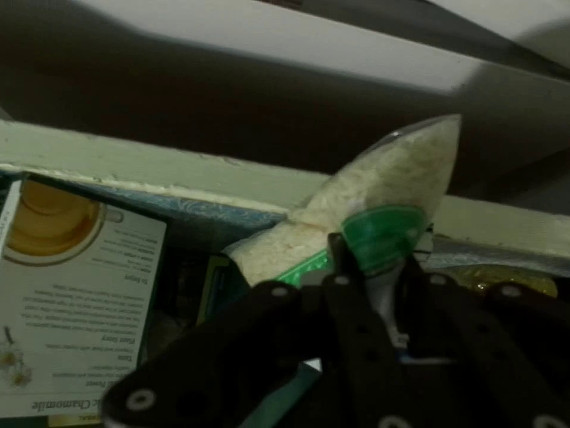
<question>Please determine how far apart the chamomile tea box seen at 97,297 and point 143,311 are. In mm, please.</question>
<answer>28 millimeters.</answer>
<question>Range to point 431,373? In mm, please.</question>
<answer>93 millimeters.</answer>
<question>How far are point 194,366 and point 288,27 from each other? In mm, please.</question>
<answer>182 millimeters.</answer>
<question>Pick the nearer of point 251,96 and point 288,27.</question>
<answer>Point 288,27.</answer>
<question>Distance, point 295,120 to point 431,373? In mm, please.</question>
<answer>251 millimeters.</answer>
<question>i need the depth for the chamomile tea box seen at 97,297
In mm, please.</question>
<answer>215 millimeters.</answer>
